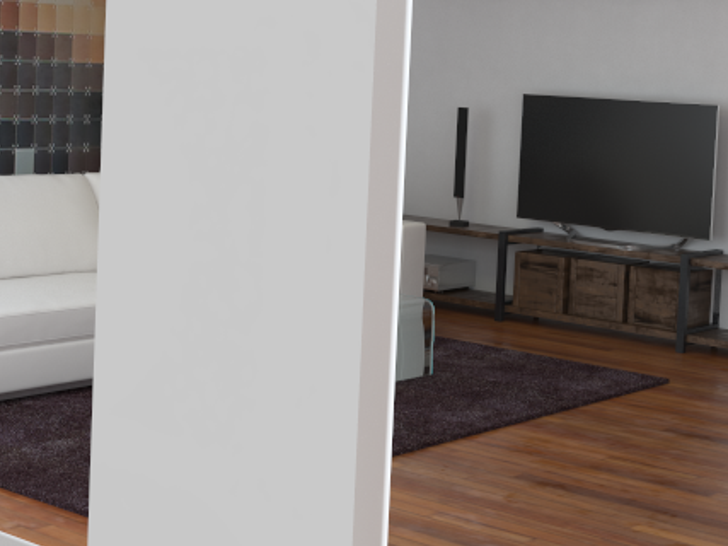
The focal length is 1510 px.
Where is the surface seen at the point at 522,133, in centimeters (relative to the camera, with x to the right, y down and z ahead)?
(89, -78, 845)

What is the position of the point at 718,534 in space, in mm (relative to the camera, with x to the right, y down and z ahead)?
(1088, 801, 4648)

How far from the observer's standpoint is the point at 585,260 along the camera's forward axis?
8107mm

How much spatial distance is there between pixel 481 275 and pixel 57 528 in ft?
15.6

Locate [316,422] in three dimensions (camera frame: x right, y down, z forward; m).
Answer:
(-0.09, 0.29, 3.03)

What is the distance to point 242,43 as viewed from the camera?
3.09 meters

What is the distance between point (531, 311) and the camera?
8.32m

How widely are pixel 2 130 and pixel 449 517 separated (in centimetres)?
367

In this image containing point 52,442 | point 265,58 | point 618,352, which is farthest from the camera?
point 618,352

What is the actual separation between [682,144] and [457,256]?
1784mm

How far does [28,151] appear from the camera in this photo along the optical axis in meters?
7.56

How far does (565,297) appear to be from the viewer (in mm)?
8207

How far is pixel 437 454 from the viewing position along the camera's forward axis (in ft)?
18.0

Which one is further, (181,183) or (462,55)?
(462,55)

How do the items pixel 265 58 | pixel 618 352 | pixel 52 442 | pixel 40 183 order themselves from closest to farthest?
pixel 265 58
pixel 52 442
pixel 40 183
pixel 618 352

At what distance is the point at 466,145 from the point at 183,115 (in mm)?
5538

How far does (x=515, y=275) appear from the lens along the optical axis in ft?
27.5

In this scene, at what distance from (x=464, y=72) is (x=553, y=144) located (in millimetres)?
895

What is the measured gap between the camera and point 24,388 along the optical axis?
235 inches

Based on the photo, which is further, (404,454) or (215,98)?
(404,454)

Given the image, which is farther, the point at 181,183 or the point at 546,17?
the point at 546,17

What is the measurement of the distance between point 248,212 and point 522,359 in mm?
4299

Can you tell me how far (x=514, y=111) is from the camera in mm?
8712
